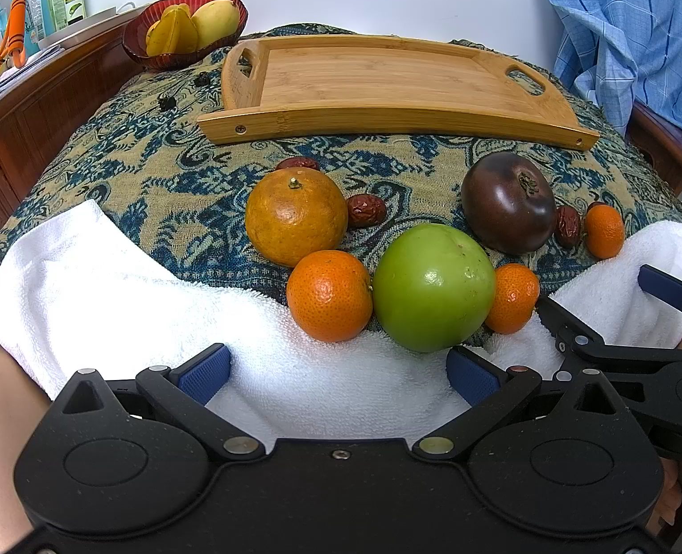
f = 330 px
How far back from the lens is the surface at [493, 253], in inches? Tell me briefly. In camera coordinates, the surface at [493, 253] has a depth of 7.5 in.
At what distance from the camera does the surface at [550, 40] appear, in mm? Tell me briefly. Seen from the camera, the surface at [550, 40] lies at a depth of 584 mm.
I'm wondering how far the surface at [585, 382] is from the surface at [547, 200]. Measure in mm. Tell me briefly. The estimated distance from the surface at [585, 382] to the surface at [547, 200] is 134 mm.
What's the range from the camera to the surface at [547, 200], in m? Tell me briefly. The surface at [547, 200] appears at a camera distance of 0.171 m.
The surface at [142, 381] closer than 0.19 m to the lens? Yes.
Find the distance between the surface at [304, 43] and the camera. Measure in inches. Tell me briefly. The depth of the surface at [304, 43] is 14.8 in.
